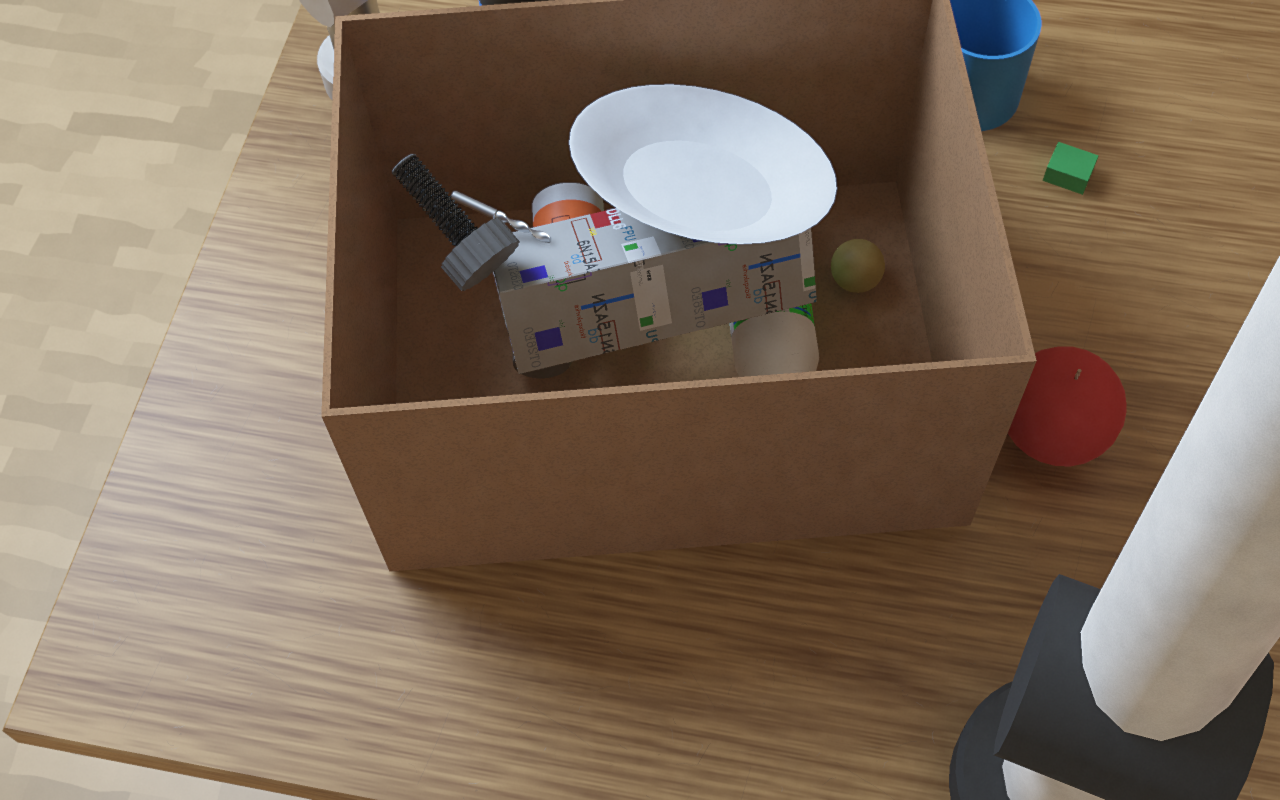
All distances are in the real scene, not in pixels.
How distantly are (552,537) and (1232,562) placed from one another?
481 millimetres

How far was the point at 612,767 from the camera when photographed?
3.110 feet

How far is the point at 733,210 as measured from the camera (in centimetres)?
94.9

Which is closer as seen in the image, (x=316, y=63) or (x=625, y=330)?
(x=625, y=330)

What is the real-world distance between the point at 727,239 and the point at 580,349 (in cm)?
13.5

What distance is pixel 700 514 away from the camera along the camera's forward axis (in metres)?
0.976

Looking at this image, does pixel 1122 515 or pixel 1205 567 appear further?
pixel 1122 515

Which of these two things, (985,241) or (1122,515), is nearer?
(985,241)

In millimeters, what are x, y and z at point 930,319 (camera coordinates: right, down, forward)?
(211, -58, 1080)

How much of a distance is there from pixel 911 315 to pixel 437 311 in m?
0.354

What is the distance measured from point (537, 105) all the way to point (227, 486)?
13.71 inches

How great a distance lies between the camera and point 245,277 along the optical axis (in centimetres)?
114.1

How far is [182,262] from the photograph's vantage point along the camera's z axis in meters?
1.970

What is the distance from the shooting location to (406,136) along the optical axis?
1.077 metres

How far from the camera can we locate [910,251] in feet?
3.715

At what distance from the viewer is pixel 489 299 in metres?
1.122

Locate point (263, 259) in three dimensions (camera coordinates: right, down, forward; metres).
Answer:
(-0.291, -0.108, 1.149)
